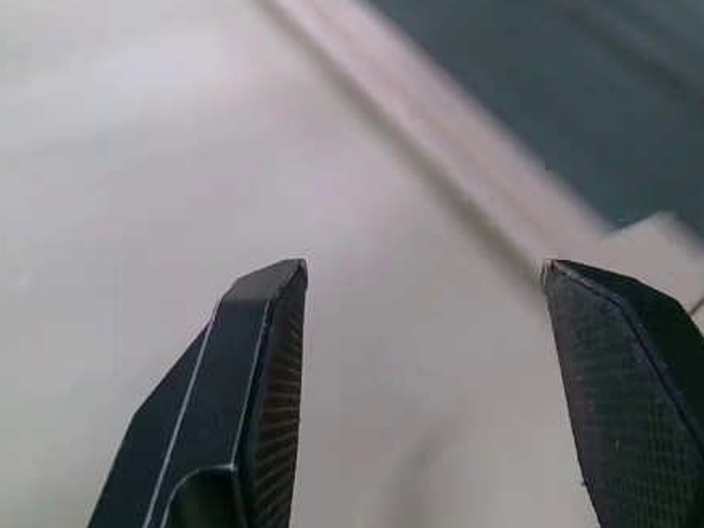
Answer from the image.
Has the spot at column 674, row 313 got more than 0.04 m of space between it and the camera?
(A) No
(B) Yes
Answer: (B) Yes
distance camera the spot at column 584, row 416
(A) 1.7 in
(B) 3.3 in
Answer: (B) 3.3 in
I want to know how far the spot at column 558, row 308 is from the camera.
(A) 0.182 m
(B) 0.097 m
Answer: (B) 0.097 m
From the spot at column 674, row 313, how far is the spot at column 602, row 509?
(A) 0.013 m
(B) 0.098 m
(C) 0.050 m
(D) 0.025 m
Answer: (D) 0.025 m
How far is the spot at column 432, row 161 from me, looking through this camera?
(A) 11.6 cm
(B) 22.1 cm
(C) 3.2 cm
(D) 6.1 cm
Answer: (B) 22.1 cm
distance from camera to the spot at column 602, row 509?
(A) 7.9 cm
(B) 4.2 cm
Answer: (A) 7.9 cm
